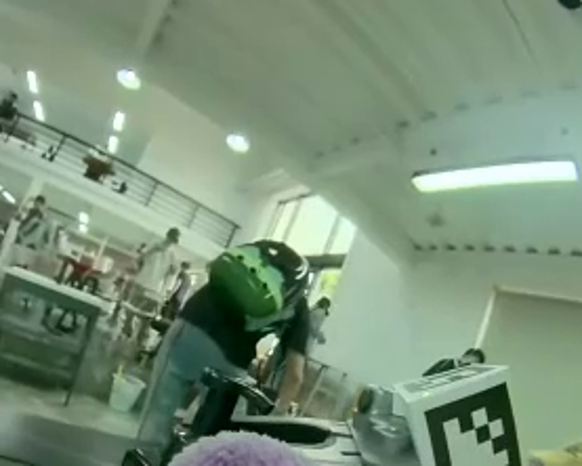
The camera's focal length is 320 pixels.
[request] which is nearer, the spot at pixel (x=402, y=72) or the spot at pixel (x=503, y=420)
[reply] The spot at pixel (x=503, y=420).
[request] What's the camera depth reading for the spot at pixel (x=513, y=324)? No need to be exact.
[reply] 3.2 meters.
[request] Roughly how much farther back than the spot at pixel (x=99, y=418) is the spot at pixel (x=488, y=200)? No need to be exact.
[reply] 1.3 meters.
